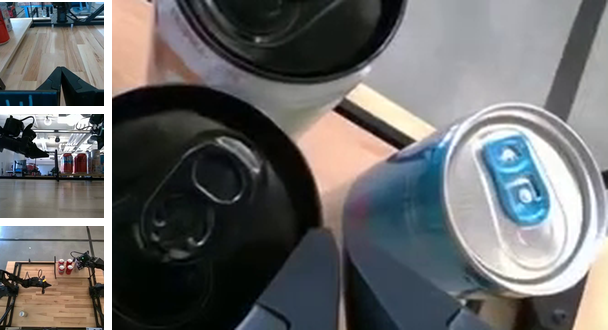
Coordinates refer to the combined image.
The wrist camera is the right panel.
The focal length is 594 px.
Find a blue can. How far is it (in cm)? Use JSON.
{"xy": [488, 212], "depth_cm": 15.4}
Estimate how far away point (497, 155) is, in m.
0.158
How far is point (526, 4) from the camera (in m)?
1.569
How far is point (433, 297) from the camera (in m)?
0.076
